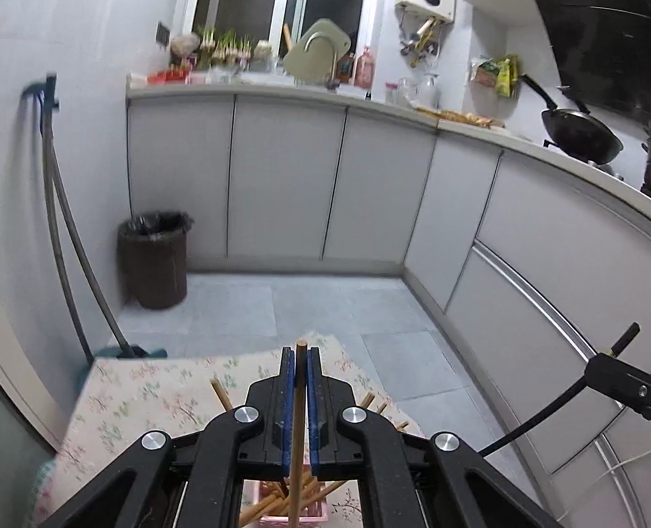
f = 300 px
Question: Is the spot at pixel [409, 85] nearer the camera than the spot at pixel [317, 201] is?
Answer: No.

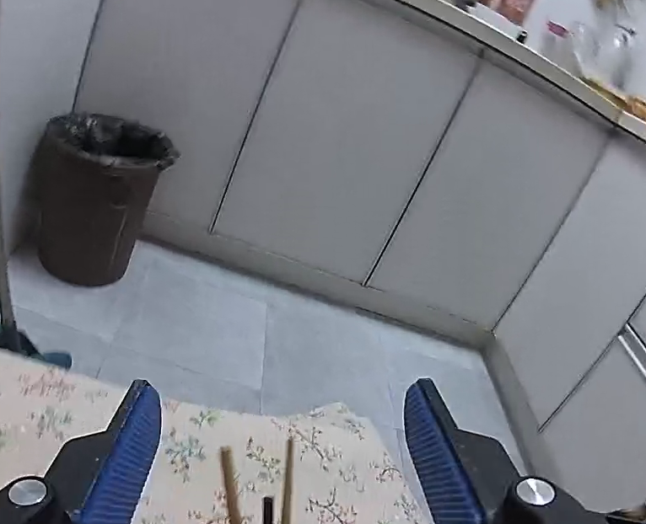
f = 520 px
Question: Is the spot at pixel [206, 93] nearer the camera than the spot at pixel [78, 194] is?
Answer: No.

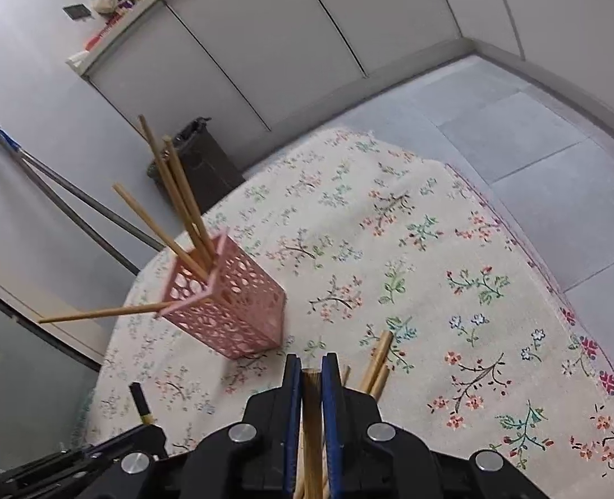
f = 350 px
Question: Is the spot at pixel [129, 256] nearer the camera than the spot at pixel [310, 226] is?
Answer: No.

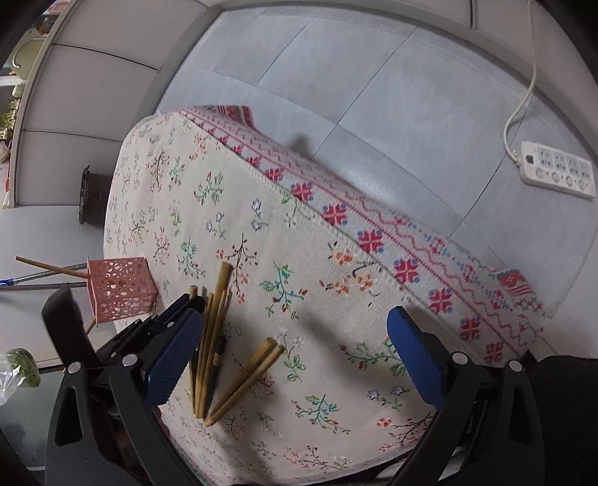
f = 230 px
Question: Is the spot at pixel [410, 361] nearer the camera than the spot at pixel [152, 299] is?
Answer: Yes.

